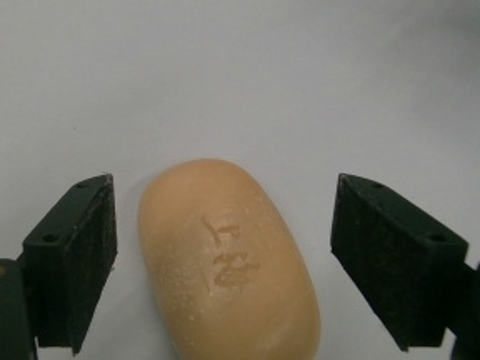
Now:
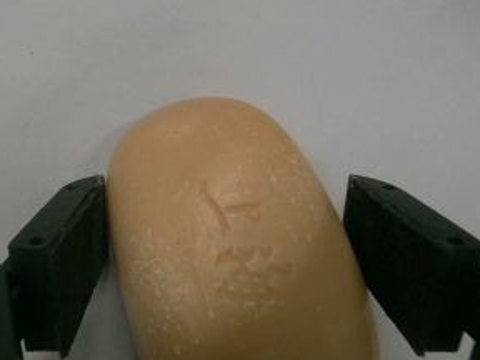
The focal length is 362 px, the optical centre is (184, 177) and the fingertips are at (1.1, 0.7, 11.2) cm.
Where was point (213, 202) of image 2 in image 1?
[209, 226]
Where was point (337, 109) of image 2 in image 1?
[292, 162]
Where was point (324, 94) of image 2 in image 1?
[283, 151]
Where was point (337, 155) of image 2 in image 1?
[293, 195]
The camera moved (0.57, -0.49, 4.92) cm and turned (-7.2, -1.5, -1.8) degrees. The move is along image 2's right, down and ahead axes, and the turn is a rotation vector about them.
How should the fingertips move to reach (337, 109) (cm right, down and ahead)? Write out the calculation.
Same point in image 1: (292, 162)
Lens distortion: small
Without the rotation = (292, 162) rotated by (7.2, 1.5, 1.8) degrees = (305, 119)
Parallax in x = 305 - 337 = -32 px
Pixels from centre = 305 - 184 = 121 px
Depth = (focal length * move right - pixels from centre * move ahead) / parallax = (362 * 0.57 - 121 * 4.92) / (-32) = (206.34 - 595.32) / (-32) = -388.98 / (-32) = 12.2 cm
Right of the camera = (x - centre x) * depth / focal length = (337 - 184) * 12.2 / 362 = 5.2 cm
Down from the camera = (y - centre y) * depth / focal length = (109 - 177) * 12.2 / 362 = -2.3 cm
From the fingertips = (right, down, depth) - fingertips = (5.2, -2.3, 12.2) - (1.1, 0.7, 11.2) = (4.1, -3.0, 1.0) cm
Between the fingers? no
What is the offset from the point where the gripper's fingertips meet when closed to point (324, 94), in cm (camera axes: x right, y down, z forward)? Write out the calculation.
Same point in image 1: (283, 151)
Lens distortion: small
Without the rotation = (283, 151) rotated by (7.2, 1.5, 1.8) degrees = (297, 108)
Parallax in x = 297 - 324 = -27 px
Pixels from centre = 297 - 184 = 113 px
Depth = (focal length * move right - pixels from centre * move ahead) / parallax = (362 * 0.57 - 113 * 4.92) / (-27) = (206.34 - 555.96) / (-27) = -349.62 / (-27) = 12.9 cm
Right of the camera = (x - centre x) * depth / focal length = (324 - 184) * 12.9 / 362 = 5.0 cm
Down from the camera = (y - centre y) * depth / focal length = (94 - 177) * 12.9 / 362 = -3.0 cm
From the fingertips = (right, down, depth) - fingertips = (5.0, -3.0, 12.9) - (1.1, 0.7, 11.2) = (3.9, -3.7, 1.7) cm
Between the fingers? no
